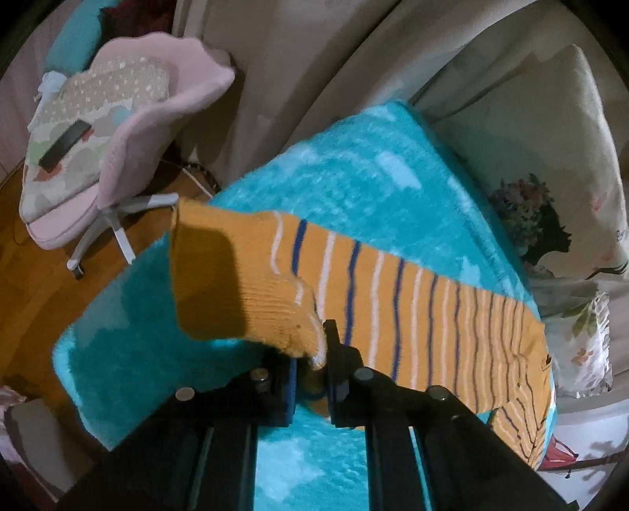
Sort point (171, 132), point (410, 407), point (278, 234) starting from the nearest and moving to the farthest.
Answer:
point (410, 407) < point (278, 234) < point (171, 132)

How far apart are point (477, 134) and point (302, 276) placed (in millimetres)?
317

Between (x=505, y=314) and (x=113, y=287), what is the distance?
39.2cm

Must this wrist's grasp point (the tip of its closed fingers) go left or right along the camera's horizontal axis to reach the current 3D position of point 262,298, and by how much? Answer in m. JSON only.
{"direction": "left", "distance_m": 0.021}

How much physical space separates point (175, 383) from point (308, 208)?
5.22 inches

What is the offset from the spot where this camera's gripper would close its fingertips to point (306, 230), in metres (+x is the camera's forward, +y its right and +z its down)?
(0.013, -0.003, -0.054)

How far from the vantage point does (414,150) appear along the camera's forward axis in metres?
0.224

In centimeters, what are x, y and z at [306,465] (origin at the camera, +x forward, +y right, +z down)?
(11.2, -0.3, 12.7)

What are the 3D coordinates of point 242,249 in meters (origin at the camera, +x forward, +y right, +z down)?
(0.112, -0.033, -0.006)

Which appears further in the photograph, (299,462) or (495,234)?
(495,234)

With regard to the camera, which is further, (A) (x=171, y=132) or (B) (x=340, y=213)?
(A) (x=171, y=132)

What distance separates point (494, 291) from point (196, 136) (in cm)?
90.0

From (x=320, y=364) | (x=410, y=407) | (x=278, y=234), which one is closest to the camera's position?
(x=410, y=407)

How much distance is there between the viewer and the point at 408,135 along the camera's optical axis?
9.36 inches

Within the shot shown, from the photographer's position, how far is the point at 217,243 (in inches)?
4.16

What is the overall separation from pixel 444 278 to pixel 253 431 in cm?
19.4

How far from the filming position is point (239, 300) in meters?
0.099

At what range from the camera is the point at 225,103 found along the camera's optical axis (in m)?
0.502

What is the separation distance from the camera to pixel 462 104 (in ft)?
0.822

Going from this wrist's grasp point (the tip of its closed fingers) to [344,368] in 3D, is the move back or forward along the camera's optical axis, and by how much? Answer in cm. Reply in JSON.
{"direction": "back", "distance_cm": 4.9}

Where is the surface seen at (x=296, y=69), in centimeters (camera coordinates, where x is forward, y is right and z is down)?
(32.9, -2.7, -34.4)

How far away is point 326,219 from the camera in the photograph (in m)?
0.161

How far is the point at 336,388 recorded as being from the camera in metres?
0.072

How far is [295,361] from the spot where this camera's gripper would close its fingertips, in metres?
0.041

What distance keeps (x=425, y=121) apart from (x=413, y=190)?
0.604 feet

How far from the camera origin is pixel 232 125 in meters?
0.545

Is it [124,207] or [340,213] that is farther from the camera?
[124,207]
